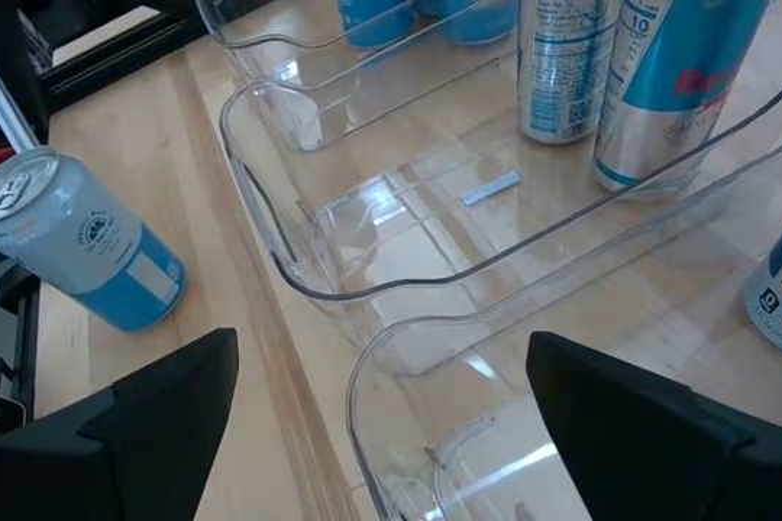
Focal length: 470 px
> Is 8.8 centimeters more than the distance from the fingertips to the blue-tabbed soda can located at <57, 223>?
no
